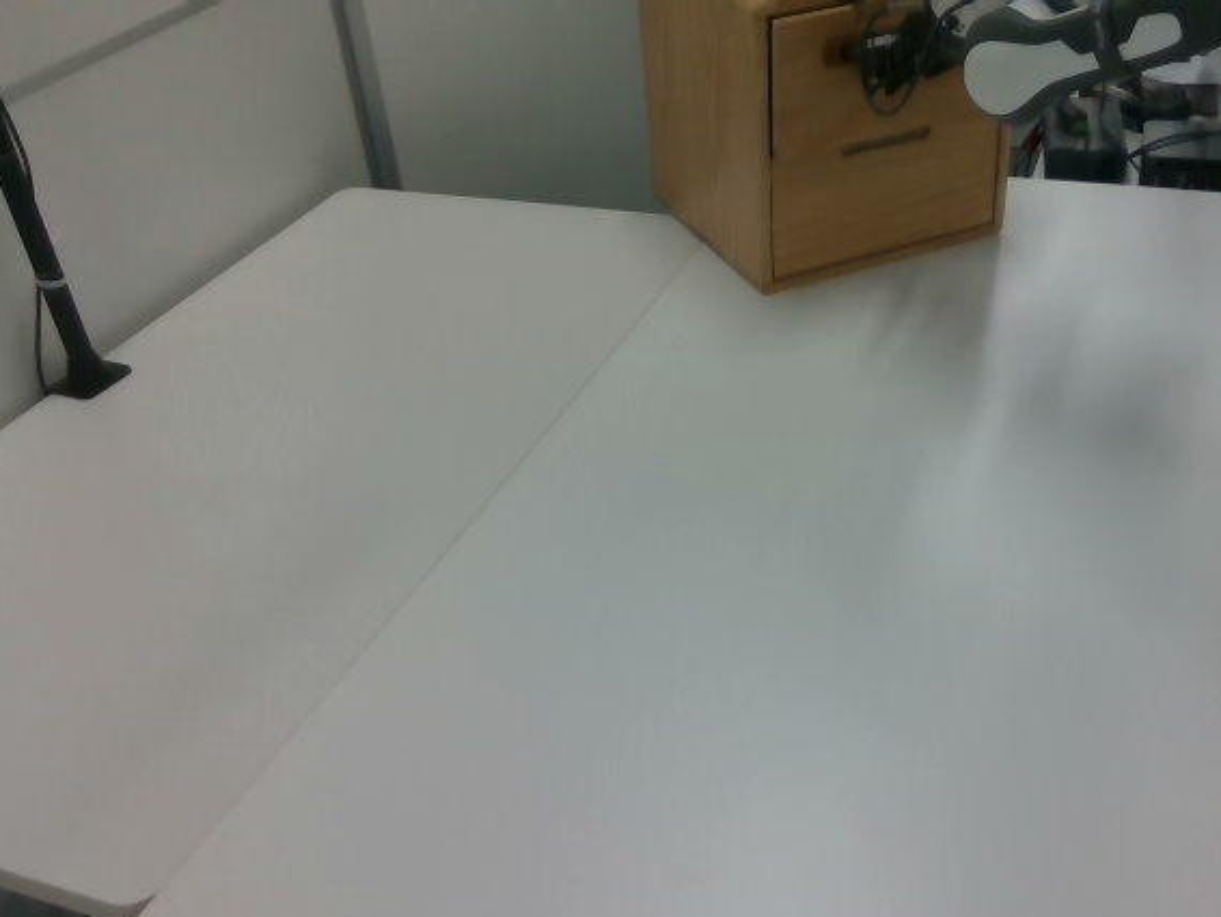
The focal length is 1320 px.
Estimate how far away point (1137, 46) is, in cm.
105.8
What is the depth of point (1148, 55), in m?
1.058
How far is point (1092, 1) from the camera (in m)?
1.160
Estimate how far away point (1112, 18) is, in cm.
106.1
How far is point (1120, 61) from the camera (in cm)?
107.6
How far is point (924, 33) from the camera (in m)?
1.313
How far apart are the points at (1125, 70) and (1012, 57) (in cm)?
10.0
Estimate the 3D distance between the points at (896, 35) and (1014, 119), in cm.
23.4
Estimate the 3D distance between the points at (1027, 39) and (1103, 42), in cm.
7.1
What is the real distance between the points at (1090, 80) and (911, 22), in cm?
27.8
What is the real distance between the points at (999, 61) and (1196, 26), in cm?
17.4
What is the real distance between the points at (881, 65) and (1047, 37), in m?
0.329
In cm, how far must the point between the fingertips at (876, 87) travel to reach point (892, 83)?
1.7
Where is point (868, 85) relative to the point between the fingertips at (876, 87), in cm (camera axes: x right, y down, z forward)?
-1.3, 0.7, -2.8
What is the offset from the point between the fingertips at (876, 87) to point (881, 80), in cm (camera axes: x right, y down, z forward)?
-0.2, 0.9, -4.9
